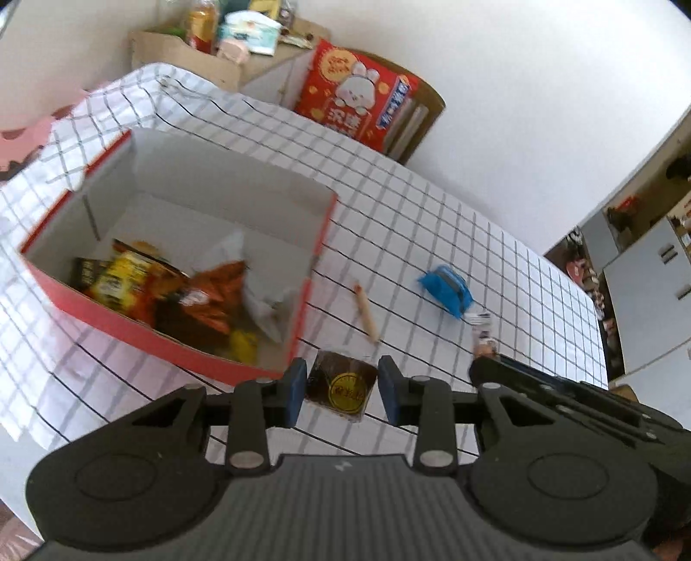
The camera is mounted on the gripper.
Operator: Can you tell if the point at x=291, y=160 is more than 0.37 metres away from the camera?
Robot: yep
